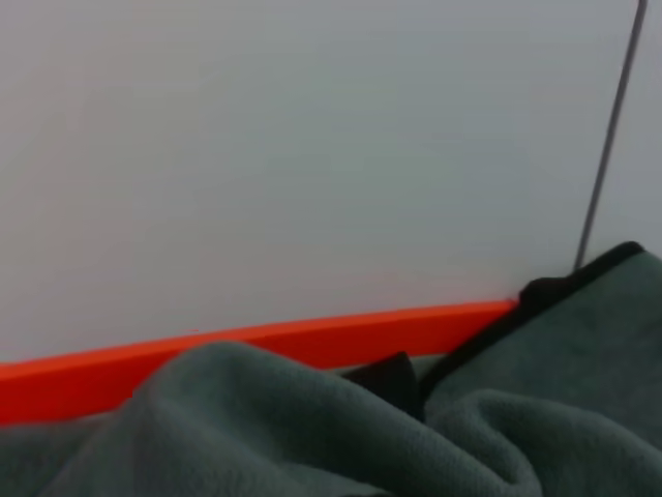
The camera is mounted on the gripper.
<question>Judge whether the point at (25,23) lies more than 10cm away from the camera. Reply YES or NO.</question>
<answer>YES</answer>
